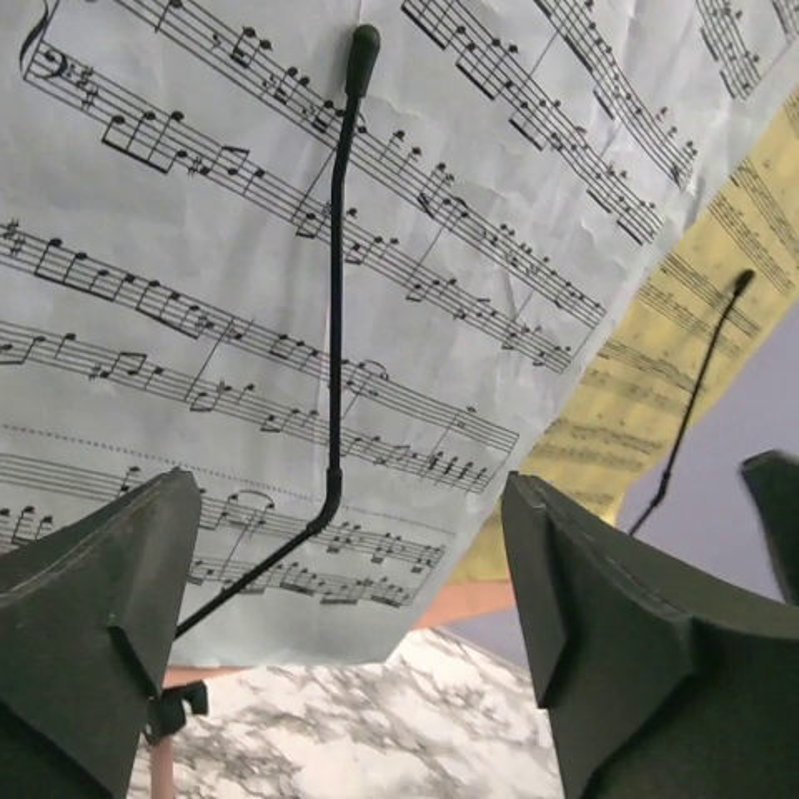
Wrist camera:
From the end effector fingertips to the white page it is 2.8 inches.
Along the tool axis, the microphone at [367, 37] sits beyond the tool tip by 2.7 inches.
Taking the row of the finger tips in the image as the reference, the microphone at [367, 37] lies above it.
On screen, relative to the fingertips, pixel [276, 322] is higher.
